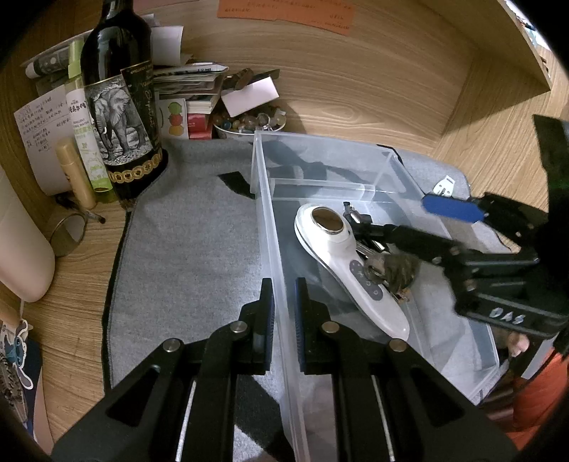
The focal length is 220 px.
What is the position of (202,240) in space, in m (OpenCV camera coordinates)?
(-0.077, 0.011, 0.194)

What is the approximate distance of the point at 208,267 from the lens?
17.9 centimetres

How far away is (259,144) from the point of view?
0.178 meters

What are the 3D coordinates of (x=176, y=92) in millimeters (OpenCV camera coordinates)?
(-119, -151, 183)

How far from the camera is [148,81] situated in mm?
128

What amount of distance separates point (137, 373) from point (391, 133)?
0.519 m

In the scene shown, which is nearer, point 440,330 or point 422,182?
point 440,330

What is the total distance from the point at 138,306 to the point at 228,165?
0.616ft

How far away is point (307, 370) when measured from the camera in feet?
0.209

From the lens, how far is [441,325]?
17.0 cm

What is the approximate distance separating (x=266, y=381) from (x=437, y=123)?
22.81 inches

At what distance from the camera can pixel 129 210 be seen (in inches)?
7.75

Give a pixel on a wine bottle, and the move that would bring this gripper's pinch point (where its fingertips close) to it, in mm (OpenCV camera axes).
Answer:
(120,106), offset (-134, -135, -12)

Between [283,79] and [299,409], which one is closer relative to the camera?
[299,409]

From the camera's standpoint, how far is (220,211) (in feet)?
0.712

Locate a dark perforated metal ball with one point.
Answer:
[399,272]

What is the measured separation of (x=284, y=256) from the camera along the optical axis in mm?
198

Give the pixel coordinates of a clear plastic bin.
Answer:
[265,198]

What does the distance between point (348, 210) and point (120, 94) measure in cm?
24.4
